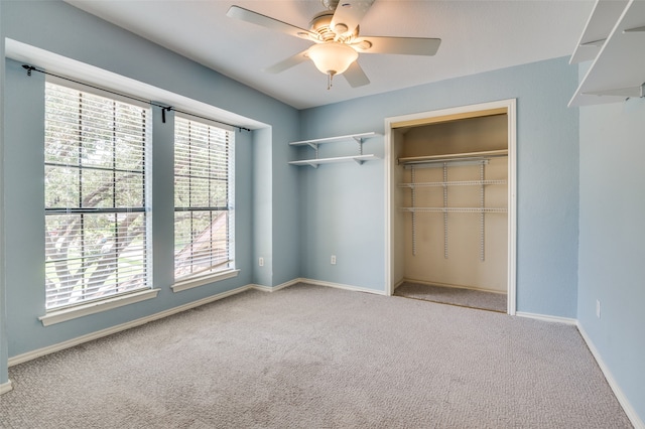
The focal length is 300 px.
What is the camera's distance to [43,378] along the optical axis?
1.97 metres

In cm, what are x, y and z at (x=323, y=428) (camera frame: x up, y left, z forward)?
(-109, 0, 154)

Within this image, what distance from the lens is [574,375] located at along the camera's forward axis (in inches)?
78.7

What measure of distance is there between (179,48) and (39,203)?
1.71 metres

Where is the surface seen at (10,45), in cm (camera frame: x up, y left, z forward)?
(110, 203, 198)

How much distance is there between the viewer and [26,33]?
6.47 ft

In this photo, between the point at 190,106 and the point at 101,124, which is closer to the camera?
the point at 101,124

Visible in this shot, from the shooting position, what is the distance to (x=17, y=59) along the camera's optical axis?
84.1 inches

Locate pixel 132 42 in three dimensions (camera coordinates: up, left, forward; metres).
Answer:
(1.43, 1.58, 2.52)

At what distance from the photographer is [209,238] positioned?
144 inches

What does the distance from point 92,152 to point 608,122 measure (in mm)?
3915

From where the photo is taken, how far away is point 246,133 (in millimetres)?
4090

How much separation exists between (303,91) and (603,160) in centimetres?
295

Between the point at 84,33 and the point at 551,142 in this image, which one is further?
the point at 551,142

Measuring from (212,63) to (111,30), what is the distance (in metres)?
0.86

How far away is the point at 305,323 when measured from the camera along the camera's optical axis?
2916 mm

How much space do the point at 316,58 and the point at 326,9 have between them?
0.48 metres

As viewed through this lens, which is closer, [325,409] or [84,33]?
[325,409]

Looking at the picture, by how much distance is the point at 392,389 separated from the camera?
187cm

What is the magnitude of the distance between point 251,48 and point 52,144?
1.76 m

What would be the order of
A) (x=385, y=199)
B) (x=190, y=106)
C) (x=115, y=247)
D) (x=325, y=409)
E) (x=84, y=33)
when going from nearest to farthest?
(x=325, y=409), (x=84, y=33), (x=115, y=247), (x=190, y=106), (x=385, y=199)

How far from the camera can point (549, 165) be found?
9.60 feet

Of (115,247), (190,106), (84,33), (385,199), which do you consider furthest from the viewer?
(385,199)
